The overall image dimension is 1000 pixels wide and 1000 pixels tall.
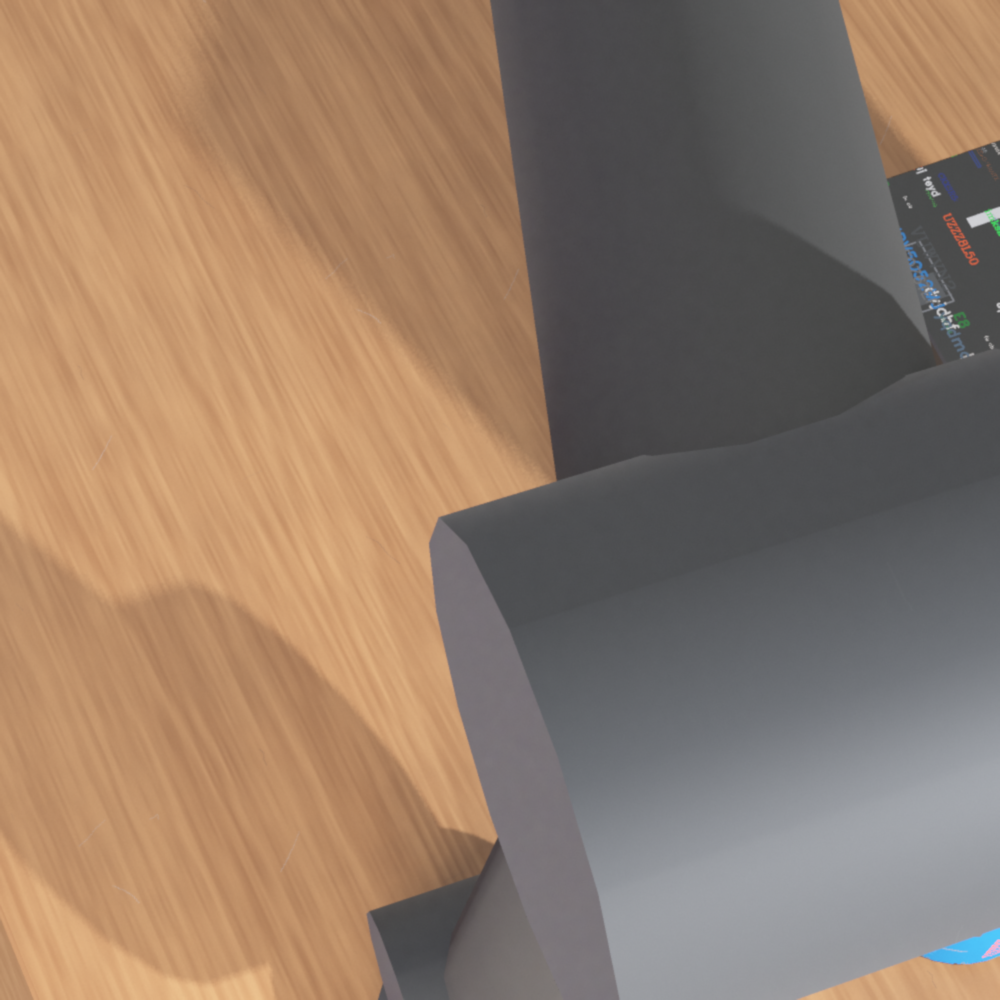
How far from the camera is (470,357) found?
922mm

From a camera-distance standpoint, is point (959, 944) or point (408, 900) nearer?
point (408, 900)

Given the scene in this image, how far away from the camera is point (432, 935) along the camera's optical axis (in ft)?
2.24

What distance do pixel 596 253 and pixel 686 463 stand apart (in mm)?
49

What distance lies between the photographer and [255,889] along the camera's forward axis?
32.29 inches

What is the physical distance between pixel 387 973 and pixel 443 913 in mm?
33

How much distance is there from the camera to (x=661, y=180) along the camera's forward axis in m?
0.34

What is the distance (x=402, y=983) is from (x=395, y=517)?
25.9 centimetres

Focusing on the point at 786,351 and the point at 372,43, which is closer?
the point at 786,351

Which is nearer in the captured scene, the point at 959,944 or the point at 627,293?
the point at 627,293

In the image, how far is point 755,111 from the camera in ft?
1.13

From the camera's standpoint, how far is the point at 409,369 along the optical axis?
919 millimetres

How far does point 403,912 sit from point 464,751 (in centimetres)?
15.6

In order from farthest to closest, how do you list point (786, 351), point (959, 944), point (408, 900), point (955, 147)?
1. point (955, 147)
2. point (959, 944)
3. point (408, 900)
4. point (786, 351)

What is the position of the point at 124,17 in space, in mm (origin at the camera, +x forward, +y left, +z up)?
(994, 169, 217)

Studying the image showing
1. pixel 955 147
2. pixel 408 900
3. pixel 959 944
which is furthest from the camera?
pixel 955 147

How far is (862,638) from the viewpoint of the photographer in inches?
11.07

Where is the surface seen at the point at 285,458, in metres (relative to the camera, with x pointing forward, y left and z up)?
(0.899, 0.087, 0.017)

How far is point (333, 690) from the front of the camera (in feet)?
2.81

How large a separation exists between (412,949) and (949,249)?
294 mm

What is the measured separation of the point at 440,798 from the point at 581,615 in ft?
1.86

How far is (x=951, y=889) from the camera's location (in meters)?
0.29

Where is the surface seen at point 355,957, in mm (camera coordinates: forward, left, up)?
(810, 53, -168)
